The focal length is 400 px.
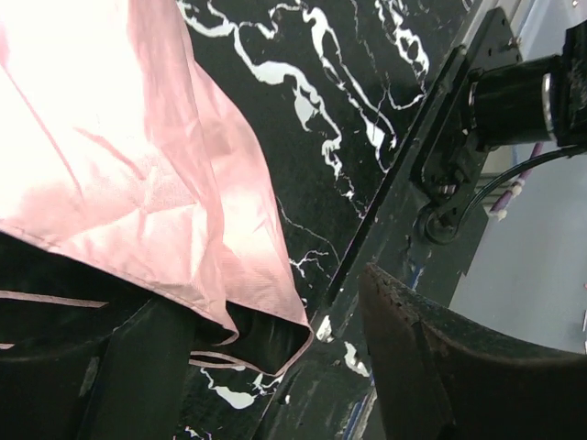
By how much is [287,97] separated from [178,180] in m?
0.13

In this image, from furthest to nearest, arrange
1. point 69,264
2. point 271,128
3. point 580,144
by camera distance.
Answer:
point 580,144 → point 271,128 → point 69,264

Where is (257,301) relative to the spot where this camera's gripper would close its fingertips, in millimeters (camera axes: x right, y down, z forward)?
(-8, 12, 2)

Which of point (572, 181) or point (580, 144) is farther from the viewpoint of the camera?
point (572, 181)

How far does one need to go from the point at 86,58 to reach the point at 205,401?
0.16 metres

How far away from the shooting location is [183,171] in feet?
0.35

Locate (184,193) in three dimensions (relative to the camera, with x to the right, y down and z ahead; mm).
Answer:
(-29, -7, 106)

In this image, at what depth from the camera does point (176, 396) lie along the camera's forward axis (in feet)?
0.36

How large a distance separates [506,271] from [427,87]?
0.21 metres

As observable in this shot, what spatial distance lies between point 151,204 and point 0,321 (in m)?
0.09

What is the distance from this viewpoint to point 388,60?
26.8 centimetres

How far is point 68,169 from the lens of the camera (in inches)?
3.33

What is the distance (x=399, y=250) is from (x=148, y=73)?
0.22 m

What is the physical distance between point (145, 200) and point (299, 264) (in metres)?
0.14

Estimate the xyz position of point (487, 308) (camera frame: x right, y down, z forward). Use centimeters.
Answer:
(18.1, 8.3, 37.3)

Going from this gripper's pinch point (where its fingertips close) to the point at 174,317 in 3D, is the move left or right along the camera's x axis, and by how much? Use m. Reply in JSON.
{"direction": "left", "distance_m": 0.026}

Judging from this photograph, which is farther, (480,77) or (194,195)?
(480,77)

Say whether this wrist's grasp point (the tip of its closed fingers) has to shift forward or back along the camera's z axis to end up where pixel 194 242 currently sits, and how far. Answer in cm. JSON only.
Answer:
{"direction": "back", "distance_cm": 4.1}

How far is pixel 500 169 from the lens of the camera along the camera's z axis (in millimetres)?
381

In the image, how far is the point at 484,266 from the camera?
36.6 cm

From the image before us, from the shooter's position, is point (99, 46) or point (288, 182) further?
point (288, 182)

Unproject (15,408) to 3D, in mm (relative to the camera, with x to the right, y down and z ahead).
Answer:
(-35, 24, 49)

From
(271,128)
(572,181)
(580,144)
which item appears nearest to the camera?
(271,128)

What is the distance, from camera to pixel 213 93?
0.487 feet

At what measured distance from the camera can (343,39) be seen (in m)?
0.24

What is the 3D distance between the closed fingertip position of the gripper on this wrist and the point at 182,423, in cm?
9.4

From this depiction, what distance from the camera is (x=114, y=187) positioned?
0.302 ft
